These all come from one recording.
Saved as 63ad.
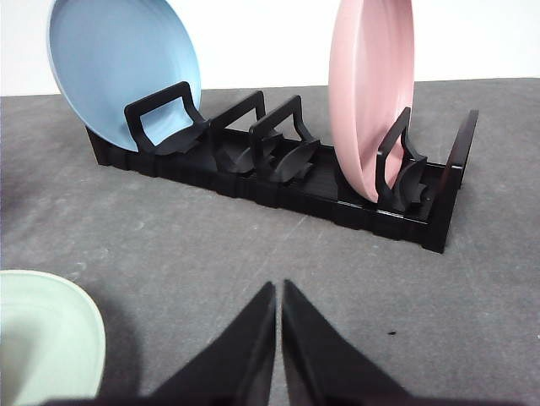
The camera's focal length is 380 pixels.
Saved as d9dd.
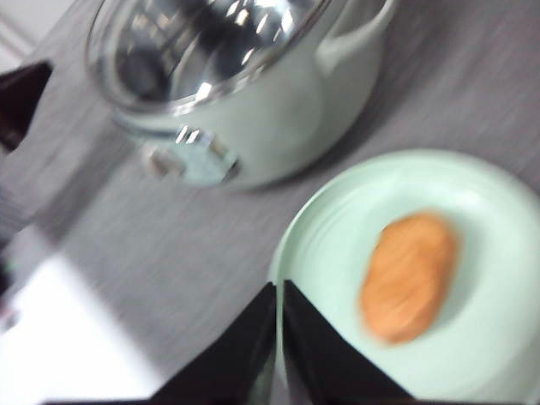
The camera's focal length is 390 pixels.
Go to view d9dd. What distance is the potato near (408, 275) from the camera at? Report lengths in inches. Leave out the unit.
9.6
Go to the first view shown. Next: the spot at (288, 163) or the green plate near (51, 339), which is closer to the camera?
green plate near (51, 339)
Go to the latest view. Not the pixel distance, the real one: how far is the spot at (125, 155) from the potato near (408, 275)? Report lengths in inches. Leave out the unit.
15.0
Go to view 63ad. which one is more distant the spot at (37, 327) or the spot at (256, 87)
spot at (256, 87)
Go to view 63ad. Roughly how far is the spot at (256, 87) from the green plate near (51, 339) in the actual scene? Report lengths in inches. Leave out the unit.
22.1
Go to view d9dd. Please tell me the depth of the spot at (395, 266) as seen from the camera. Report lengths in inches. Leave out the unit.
9.8
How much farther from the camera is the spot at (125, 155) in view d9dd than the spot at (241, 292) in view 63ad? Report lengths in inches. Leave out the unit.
8.2
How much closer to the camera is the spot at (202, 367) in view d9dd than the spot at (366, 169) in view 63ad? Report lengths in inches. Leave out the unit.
10.0
